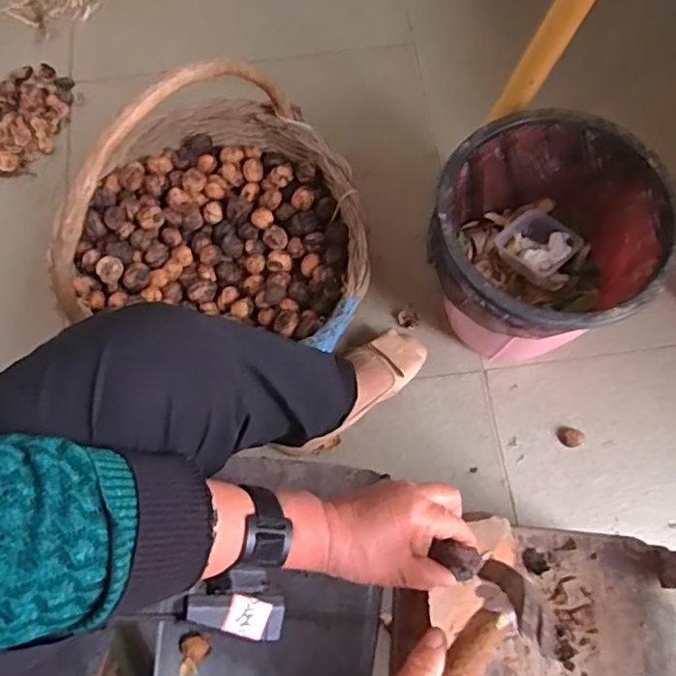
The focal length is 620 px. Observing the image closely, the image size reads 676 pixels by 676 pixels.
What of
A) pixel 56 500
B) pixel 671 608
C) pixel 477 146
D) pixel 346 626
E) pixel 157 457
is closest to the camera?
pixel 56 500

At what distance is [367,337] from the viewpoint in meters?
0.894

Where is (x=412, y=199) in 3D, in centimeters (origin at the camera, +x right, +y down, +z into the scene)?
(11.8, -22.2, 98.2)

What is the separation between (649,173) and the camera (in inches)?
27.57

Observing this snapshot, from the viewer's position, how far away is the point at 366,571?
0.454m

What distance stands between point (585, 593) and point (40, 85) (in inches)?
44.80

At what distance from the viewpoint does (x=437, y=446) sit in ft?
2.829

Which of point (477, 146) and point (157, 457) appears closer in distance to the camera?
point (157, 457)

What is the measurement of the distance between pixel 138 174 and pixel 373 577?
65.6cm

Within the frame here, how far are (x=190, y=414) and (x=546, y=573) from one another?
0.370 metres

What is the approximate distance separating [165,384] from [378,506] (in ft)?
0.585

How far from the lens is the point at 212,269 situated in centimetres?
87.2

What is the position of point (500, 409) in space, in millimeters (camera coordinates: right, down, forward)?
(231, 101, 875)

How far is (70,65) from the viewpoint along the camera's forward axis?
110.9cm

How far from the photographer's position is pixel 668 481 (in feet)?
2.736

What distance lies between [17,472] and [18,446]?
0.075ft

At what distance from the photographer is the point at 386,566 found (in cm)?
45.5

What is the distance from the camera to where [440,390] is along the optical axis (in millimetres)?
885

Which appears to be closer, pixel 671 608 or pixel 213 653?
pixel 671 608

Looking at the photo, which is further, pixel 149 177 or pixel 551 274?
pixel 149 177

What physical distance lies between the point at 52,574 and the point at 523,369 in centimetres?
70.7

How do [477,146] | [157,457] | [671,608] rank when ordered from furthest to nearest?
[477,146] > [671,608] > [157,457]

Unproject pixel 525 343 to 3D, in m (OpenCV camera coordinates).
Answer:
(0.271, 0.008, 0.891)
